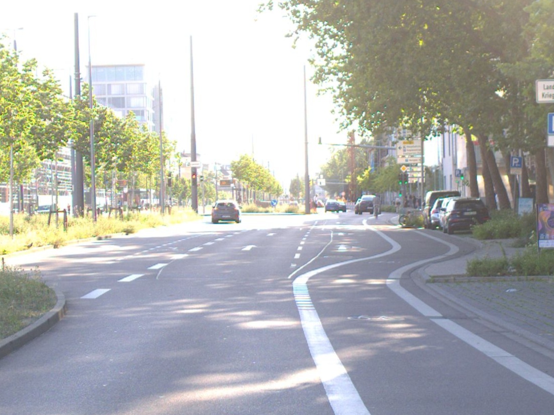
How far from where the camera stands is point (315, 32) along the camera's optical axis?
5293 centimetres

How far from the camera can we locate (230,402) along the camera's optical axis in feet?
43.8

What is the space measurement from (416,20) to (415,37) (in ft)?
1.66

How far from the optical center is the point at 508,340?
1956cm

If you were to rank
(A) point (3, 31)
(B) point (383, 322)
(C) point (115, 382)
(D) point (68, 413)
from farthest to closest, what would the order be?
(A) point (3, 31) → (B) point (383, 322) → (C) point (115, 382) → (D) point (68, 413)

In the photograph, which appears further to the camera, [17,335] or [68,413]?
[17,335]

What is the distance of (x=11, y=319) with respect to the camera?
70.4 ft

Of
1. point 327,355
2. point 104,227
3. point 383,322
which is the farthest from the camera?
point 104,227

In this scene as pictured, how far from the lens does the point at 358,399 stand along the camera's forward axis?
44.1 ft

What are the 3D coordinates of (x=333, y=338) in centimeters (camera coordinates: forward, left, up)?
(1979, -65, -148)

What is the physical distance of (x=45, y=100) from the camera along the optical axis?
169 feet

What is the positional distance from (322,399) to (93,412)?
73.2 inches

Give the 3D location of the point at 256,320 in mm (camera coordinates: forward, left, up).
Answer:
(22824, 270, -1481)

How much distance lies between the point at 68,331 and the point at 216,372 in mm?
5227

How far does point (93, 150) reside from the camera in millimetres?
73161

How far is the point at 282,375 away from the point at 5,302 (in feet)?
30.1

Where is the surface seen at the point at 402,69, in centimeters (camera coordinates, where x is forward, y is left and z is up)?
(5365, -385, 420)

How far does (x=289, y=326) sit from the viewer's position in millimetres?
21745

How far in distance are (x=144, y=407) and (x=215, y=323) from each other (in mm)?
9193

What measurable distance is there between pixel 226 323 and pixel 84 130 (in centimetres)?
4081

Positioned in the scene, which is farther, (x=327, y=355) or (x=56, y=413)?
(x=327, y=355)

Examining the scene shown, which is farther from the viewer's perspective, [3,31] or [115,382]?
[3,31]

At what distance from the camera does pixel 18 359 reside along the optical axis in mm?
16803
